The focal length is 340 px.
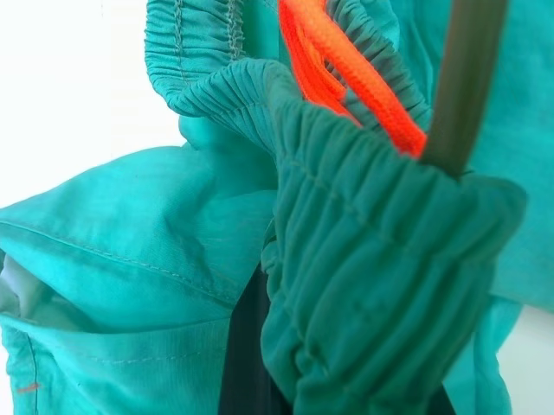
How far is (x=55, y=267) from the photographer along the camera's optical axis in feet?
0.344

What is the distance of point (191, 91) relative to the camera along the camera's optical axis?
10.0 cm

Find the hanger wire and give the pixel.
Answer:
(467, 78)

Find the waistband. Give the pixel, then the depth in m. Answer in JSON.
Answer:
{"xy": [346, 286], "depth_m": 0.060}

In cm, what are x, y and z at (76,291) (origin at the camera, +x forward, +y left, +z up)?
(10.4, 6.2, -2.6)

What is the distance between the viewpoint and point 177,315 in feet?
0.329

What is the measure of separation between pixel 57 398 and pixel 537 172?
0.673 feet

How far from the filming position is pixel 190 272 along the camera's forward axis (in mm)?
101

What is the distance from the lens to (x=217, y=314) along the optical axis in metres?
0.099

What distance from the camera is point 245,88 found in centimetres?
8.7

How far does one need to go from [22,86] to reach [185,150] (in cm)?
21.6

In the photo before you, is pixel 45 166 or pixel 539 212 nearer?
pixel 539 212

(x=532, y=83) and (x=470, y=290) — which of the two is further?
(x=532, y=83)

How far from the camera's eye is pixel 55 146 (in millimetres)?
233

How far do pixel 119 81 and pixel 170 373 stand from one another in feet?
0.636

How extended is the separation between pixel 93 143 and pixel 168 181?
0.457 ft

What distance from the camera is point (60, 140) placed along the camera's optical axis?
232 millimetres

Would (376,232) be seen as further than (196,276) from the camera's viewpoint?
No

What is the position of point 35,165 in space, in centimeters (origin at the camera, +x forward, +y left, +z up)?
(23.8, 17.0, 3.1)
